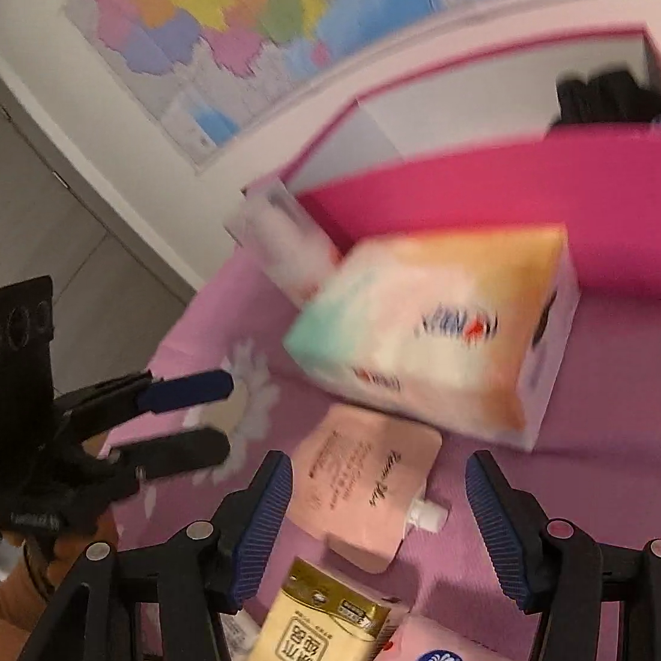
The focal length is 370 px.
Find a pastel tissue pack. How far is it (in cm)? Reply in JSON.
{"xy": [437, 337], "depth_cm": 13.4}
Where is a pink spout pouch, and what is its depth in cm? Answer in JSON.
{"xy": [365, 481], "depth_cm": 16.5}
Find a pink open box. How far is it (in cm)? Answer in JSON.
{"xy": [587, 205], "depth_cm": 12.3}
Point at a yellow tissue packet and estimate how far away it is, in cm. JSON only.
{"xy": [317, 643], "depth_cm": 11.4}
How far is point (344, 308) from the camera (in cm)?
17.3
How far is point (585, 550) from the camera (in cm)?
6.5
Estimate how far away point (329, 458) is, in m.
0.179
